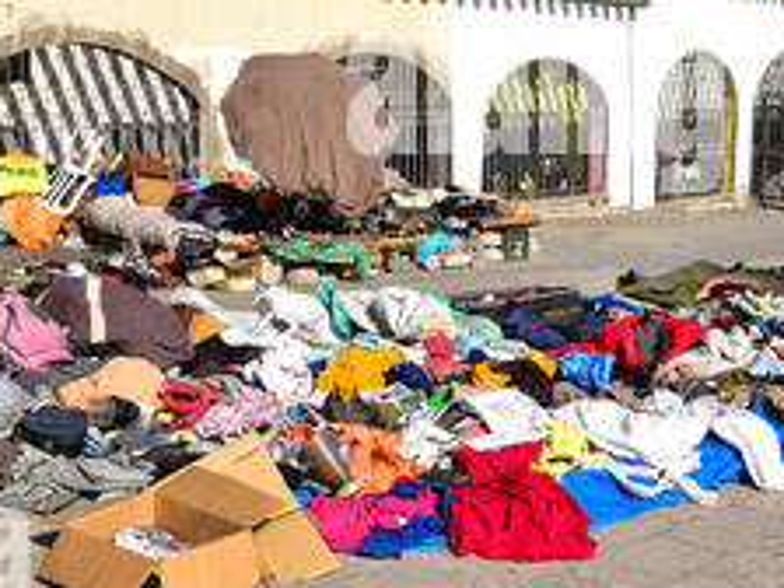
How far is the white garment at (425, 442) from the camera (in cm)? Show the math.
Opposite edges: (407, 424), (446, 459)
Actual size ≈ 28.3 cm
Size in the image = √((446 − 407)² + (459 − 424)²) = 52 px
Focal length ≈ 1170 px
Depth = focal length × actual size ÷ size in the image = 1170 × 28.3 ÷ 52 = 636.8 cm
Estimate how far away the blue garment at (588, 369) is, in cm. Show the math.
Opposite edges: (557, 371), (613, 371)
Actual size ≈ 36.0 cm
Size in the image = 613 − 557 = 56 px
Depth = focal length × actual size ÷ size in the image = 1170 × 36.0 ÷ 56 = 752.1 cm
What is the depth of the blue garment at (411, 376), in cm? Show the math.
Opposite edges: (389, 371), (437, 383)
Actual size ≈ 30.4 cm
Size in the image = √((437 − 389)² + (383 − 371)²) = 49 px
Depth = focal length × actual size ÷ size in the image = 1170 × 30.4 ÷ 49 = 725.9 cm
